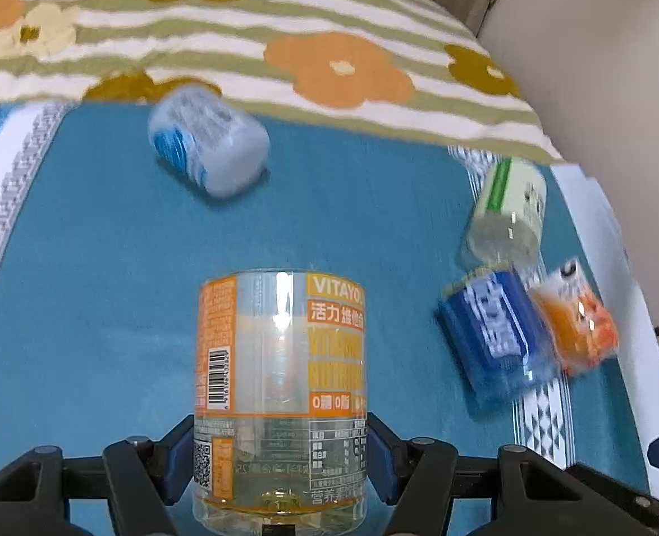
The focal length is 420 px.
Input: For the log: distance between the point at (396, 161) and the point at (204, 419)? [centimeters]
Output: Roughly 31.8 centimeters
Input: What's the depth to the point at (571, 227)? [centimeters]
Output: Roughly 41.2 centimeters
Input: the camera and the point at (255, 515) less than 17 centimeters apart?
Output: Yes
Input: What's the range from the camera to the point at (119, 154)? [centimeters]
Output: Roughly 30.3 centimeters
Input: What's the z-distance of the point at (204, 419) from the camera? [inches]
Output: Roughly 4.3 inches
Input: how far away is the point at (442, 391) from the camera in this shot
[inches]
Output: Roughly 10.8 inches
